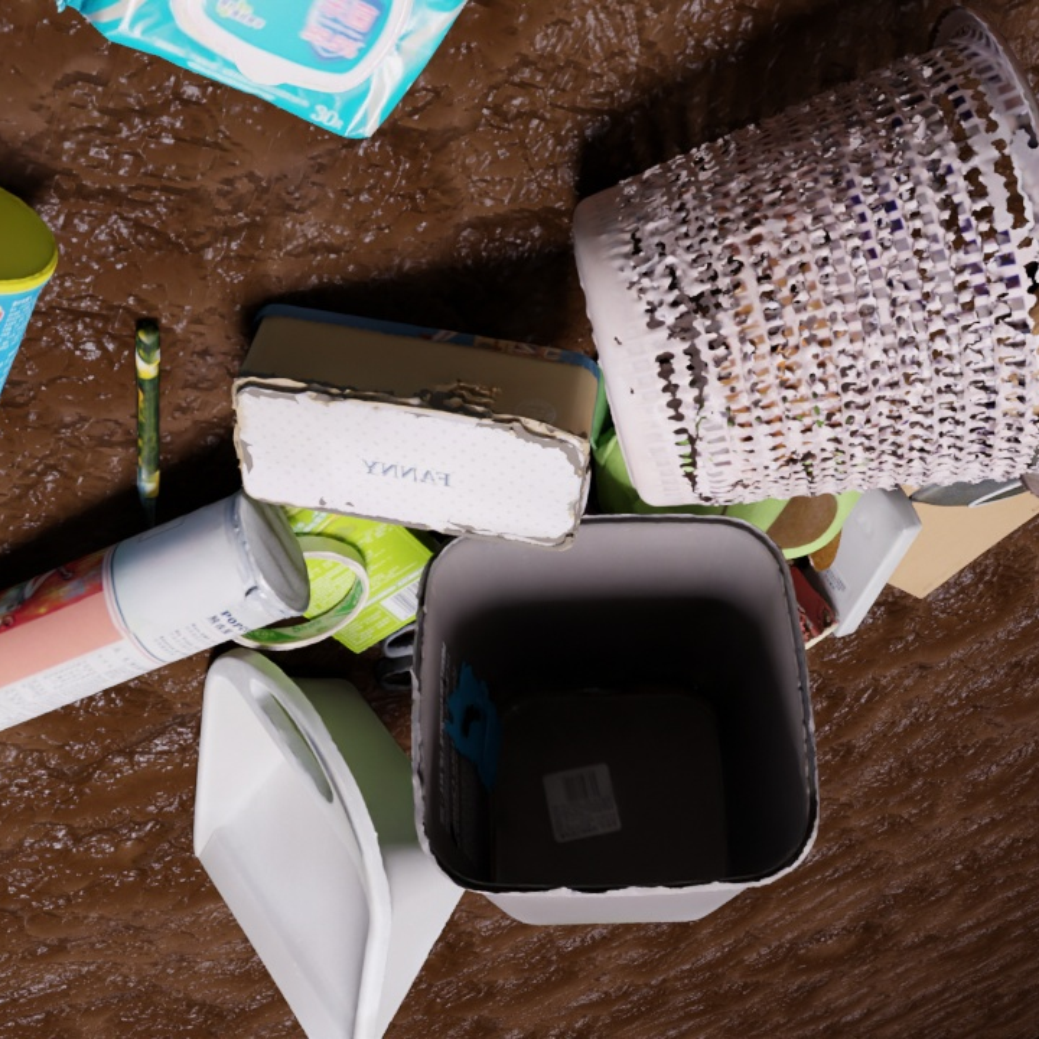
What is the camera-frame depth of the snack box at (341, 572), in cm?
76.3
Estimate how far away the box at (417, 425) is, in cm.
63.2
